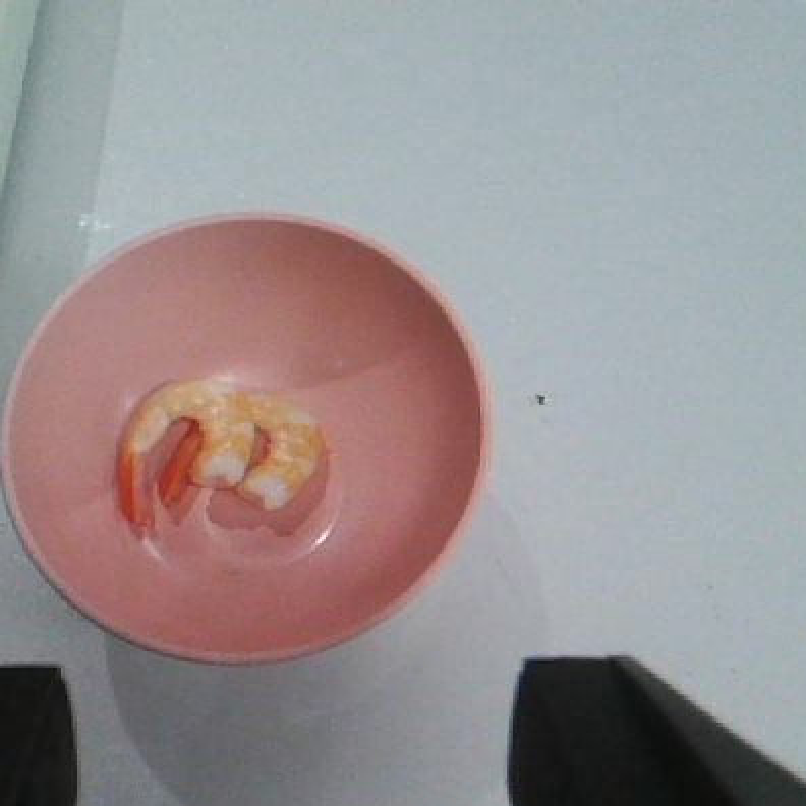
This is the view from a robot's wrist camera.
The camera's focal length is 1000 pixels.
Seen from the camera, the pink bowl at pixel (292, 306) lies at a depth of 31.8 centimetres.
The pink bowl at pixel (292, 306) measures 13.2 centimetres across.
